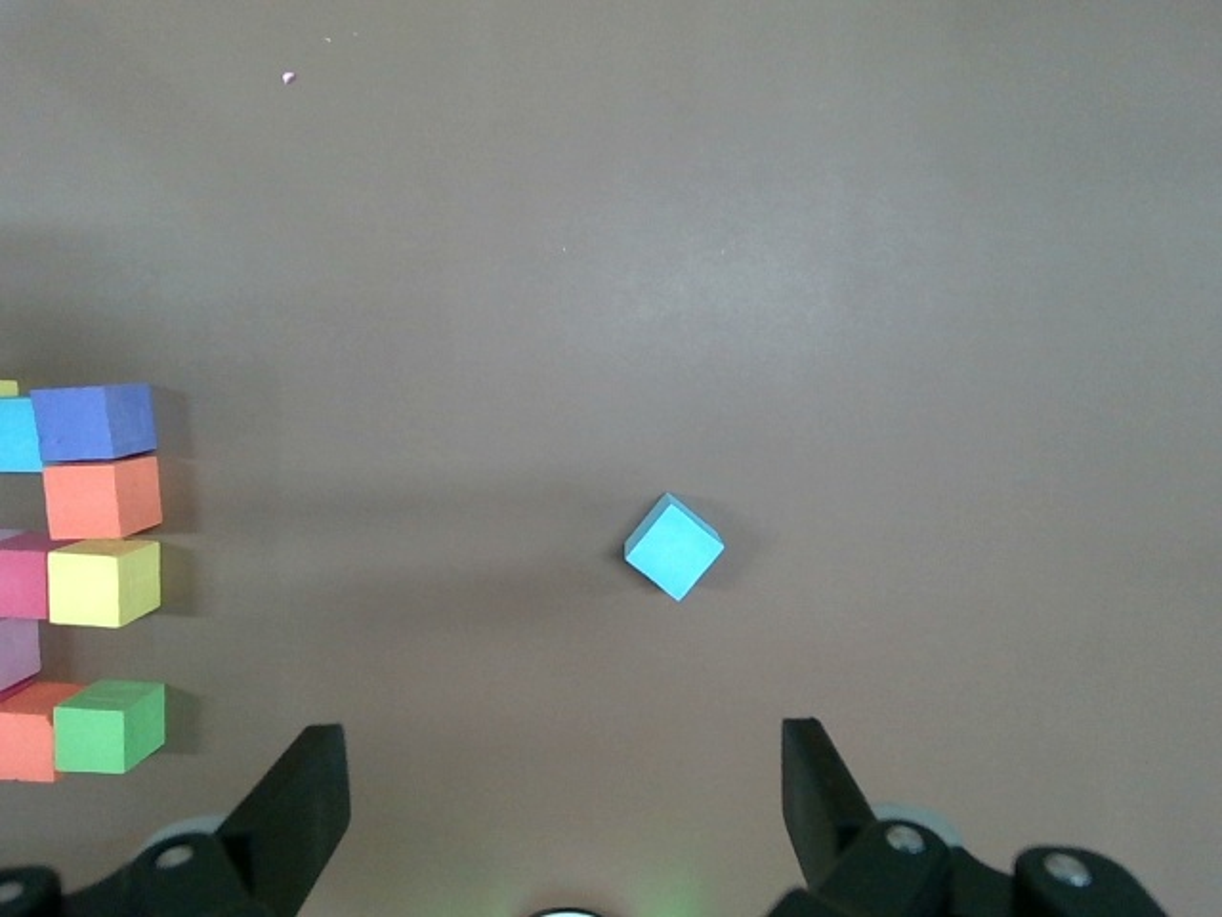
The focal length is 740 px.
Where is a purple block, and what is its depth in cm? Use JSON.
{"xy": [20, 635], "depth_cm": 65.7}
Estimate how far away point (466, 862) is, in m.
0.713
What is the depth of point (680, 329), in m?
0.644
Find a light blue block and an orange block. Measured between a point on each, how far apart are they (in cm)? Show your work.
Light blue block: pixel (20, 430), depth ≈ 59.6 cm
Orange block: pixel (96, 497), depth ≈ 60.9 cm
Gap across the image ≈ 7.7 cm
Depth gap = 60.9 - 59.6 = 1.3 cm
Distance = √(gap across the image² + depth gap²) = √(7.7² + 1.3²) = 7.8 cm
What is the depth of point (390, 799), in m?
0.705
